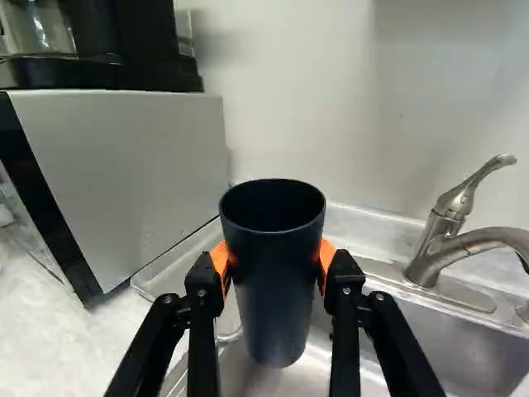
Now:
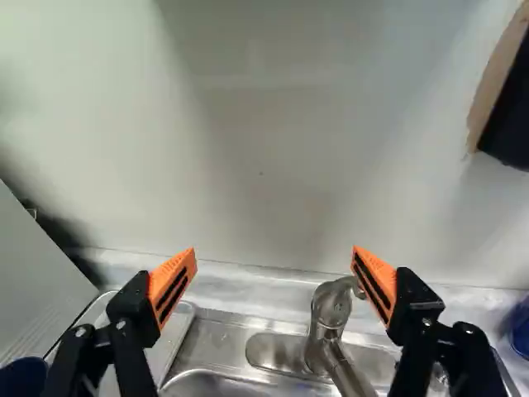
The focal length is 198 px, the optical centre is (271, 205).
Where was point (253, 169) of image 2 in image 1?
[395, 110]
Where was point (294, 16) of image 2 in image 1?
[460, 10]
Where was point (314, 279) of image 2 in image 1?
[414, 220]
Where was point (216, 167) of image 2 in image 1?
[366, 107]
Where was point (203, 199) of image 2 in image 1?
[343, 134]
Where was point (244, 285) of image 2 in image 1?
[347, 217]
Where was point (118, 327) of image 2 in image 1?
on the gripper
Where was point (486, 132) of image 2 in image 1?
out of view
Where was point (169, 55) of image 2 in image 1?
[368, 27]
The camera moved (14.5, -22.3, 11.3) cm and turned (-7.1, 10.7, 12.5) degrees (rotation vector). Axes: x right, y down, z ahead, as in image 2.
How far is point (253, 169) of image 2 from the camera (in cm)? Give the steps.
Same point in image 1: (395, 110)
Lens distortion: small
Without the rotation = (395, 110) rotated by (7.1, -10.7, -12.5) degrees = (331, 67)
Parallax in y = 67 - 169 = -102 px
Pixels from centre = 67 - 205 = -138 px
Depth = (focal length * move down - pixels from centre * move ahead) / parallax = (198 * (-22.3) - (-138) * 11.3) / (-102) = (-4415.4 - (-1559.4)) / (-102) = -2856 / (-102) = 28.0 cm
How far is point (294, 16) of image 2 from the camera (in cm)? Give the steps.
Same point in image 1: (460, 10)
Lens distortion: too large to triangulate
Depth by eye: about 17.7 cm
